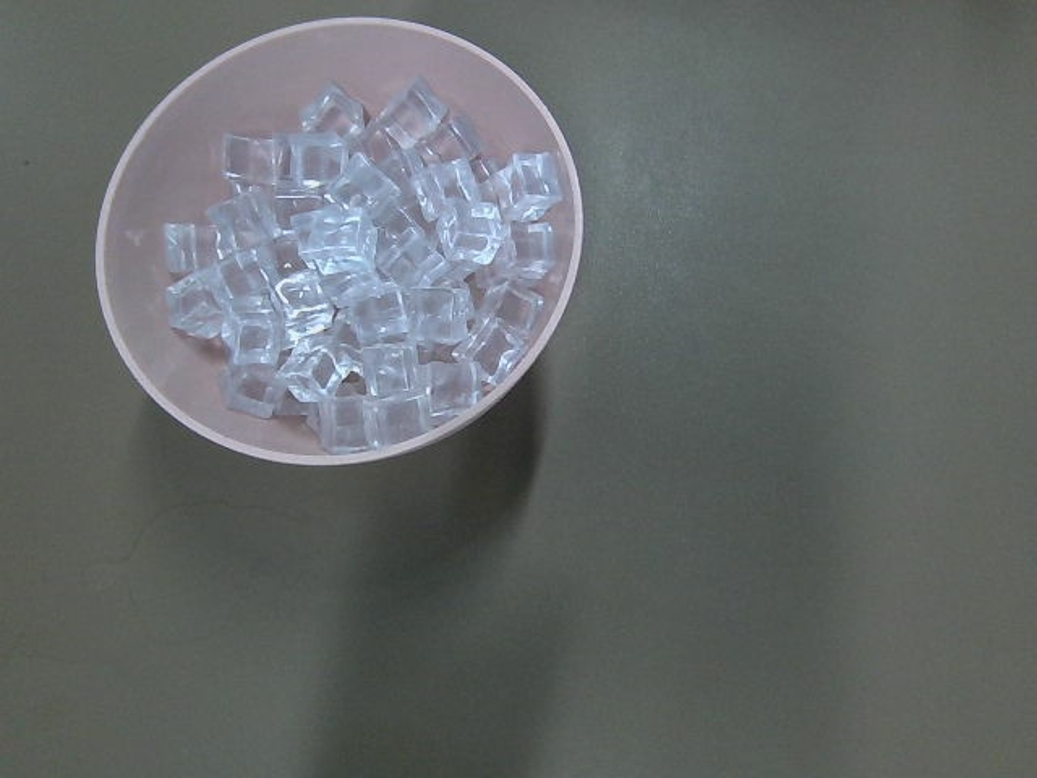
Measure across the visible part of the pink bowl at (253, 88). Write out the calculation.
True size ≈ 19.9 cm
Edge pixels: (98, 241), (580, 241)
Apparent size = 580 − 98 = 482 px
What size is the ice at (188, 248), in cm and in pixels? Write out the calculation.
True size ≈ 2.2 cm
Edge pixels: (166, 248), (216, 248)
Apparent size = 216 − 166 = 50 px
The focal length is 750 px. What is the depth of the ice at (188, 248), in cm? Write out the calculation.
Depth = focal length × true size / apparent size = 750 × 2.2 / 50 = 33.0 cm
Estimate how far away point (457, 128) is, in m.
0.361
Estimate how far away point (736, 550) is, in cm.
36.2
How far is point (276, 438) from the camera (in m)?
0.334
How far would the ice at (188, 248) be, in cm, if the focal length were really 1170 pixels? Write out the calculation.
Depth = focal length × true size / apparent size = 1170 × 2.2 / 50 = 51.5 cm
